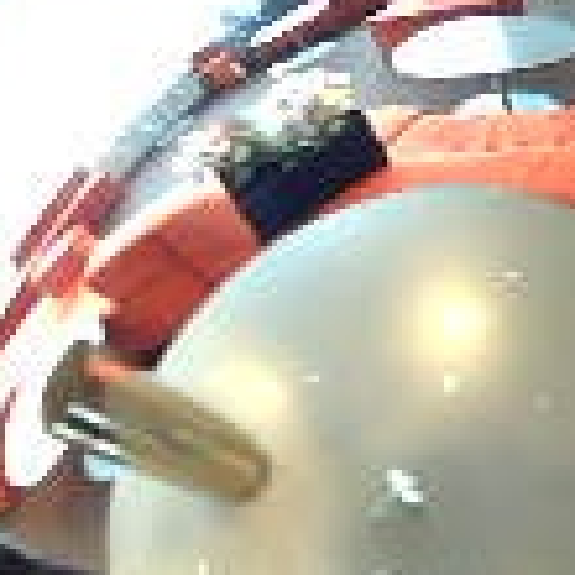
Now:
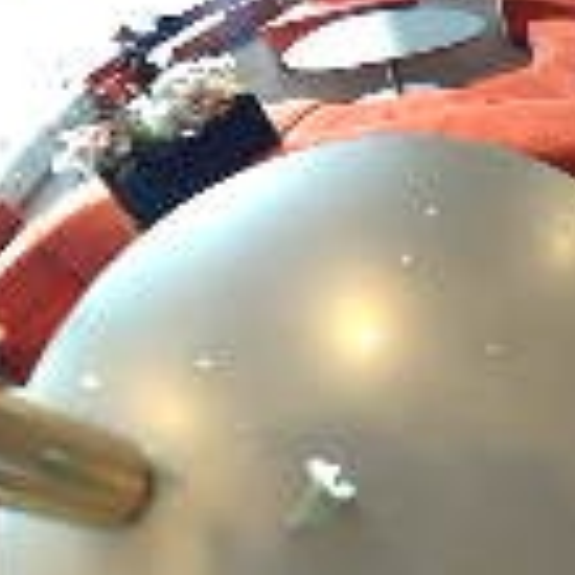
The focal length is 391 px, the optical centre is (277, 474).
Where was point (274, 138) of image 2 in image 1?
[382, 152]
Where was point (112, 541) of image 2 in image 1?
[228, 512]
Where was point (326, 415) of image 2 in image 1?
[411, 438]
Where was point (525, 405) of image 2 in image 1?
[564, 452]
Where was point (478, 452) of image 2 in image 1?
[521, 484]
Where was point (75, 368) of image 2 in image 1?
[203, 365]
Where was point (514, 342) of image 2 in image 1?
[565, 399]
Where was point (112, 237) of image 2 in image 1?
[228, 238]
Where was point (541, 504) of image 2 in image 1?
[561, 531]
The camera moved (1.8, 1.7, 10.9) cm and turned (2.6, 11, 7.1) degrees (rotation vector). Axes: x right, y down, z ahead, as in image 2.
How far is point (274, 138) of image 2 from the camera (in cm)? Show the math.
Same point in image 1: (382, 152)
Lens distortion: too large to triangulate
Depth ≈ 69.4 cm
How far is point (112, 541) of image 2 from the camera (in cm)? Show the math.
Same point in image 1: (228, 512)
Lens distortion: too large to triangulate
Depth ≈ 39.6 cm
